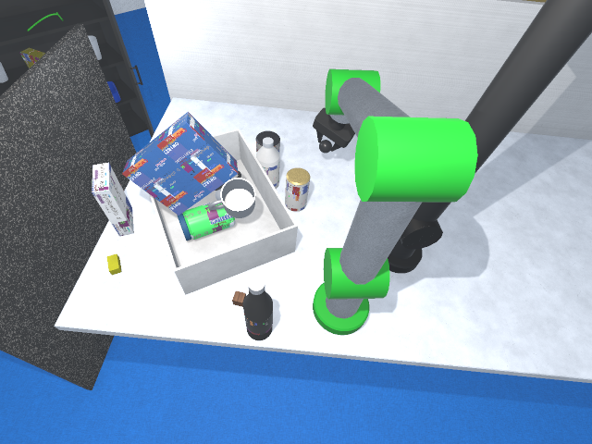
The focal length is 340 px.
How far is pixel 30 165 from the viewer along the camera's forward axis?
968 millimetres

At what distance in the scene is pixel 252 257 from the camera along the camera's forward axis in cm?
83.4

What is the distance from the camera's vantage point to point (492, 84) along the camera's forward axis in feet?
1.76

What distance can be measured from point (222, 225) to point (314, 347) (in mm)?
385

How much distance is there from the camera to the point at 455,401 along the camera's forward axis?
1.46m

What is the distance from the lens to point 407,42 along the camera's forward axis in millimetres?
1070

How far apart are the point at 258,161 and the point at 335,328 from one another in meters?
0.49

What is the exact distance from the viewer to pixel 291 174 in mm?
922

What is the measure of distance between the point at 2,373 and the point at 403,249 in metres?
1.72

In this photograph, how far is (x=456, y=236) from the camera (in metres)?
0.98

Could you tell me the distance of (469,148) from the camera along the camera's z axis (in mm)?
367

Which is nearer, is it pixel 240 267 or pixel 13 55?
pixel 240 267

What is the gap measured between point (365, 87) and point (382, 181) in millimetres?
350

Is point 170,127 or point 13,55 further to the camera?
point 13,55

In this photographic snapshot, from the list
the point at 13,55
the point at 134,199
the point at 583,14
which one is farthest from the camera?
the point at 13,55

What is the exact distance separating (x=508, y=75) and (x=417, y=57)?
0.69m

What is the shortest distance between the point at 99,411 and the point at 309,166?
1.29 metres

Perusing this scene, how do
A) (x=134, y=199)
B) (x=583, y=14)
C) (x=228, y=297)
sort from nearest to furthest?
(x=583, y=14) → (x=228, y=297) → (x=134, y=199)

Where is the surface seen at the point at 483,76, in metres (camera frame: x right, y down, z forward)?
(0.634, -0.493, 1.139)

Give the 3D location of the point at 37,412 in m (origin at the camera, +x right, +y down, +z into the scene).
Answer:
(-1.034, 0.761, 1.347)

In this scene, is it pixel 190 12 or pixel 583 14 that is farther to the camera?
pixel 190 12

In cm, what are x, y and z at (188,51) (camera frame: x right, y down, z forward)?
(-36.8, -58.3, 115.0)

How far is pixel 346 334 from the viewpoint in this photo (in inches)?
30.79
